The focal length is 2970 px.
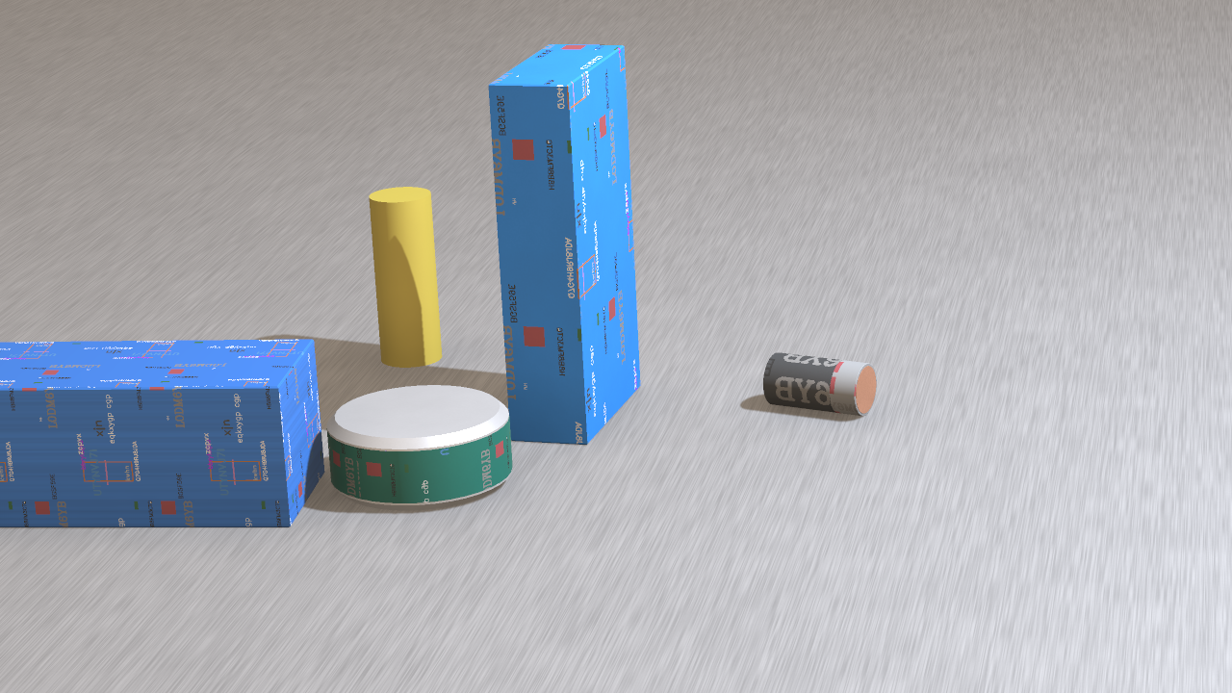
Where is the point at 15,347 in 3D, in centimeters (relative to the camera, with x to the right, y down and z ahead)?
(-28.2, 0.1, 139.8)

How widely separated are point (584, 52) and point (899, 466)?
25.6 centimetres

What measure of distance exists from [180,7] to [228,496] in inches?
52.13

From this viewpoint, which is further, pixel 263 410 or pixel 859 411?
pixel 859 411

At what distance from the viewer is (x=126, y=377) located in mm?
1345

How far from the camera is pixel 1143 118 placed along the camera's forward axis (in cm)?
202.1

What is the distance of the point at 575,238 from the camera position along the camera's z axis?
1399mm

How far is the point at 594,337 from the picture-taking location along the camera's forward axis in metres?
1.433

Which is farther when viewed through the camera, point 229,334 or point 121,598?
point 229,334

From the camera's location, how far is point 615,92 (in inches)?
57.06

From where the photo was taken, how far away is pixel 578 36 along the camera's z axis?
2389 mm

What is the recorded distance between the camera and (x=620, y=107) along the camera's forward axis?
4.783 feet

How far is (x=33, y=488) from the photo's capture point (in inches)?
53.19

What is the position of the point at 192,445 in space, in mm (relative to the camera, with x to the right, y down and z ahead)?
(-191, 44, 1335)

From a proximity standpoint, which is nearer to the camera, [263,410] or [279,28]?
[263,410]

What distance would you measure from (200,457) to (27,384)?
0.086 m

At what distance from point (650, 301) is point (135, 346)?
14.27 inches
